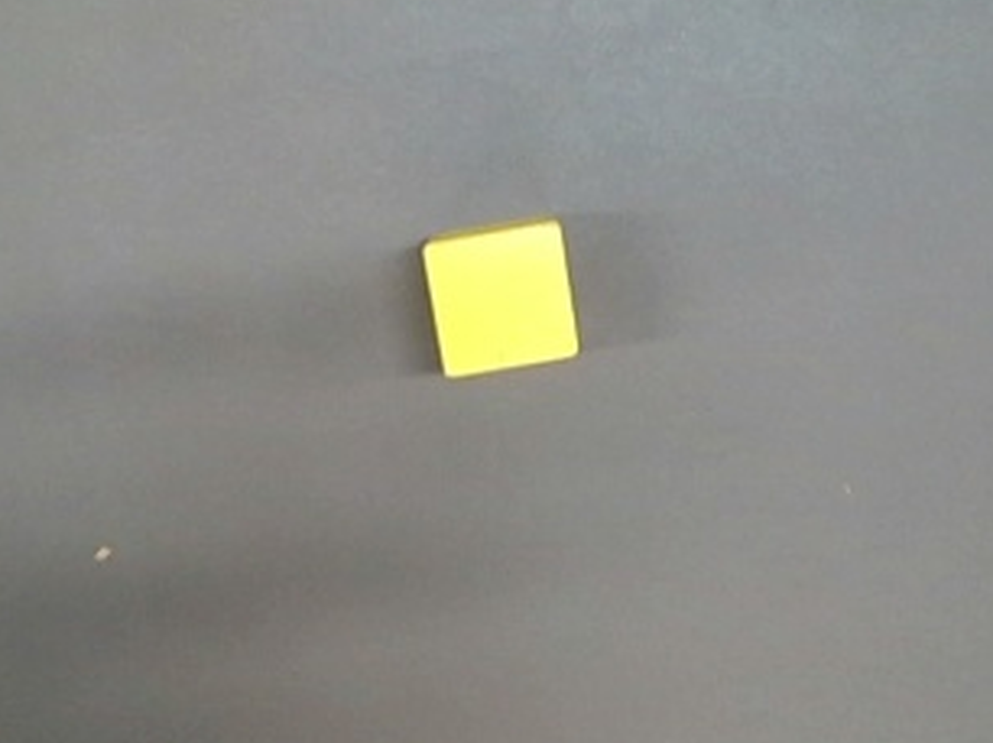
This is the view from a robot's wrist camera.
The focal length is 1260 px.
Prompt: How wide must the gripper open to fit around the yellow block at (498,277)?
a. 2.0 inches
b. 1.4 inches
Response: a

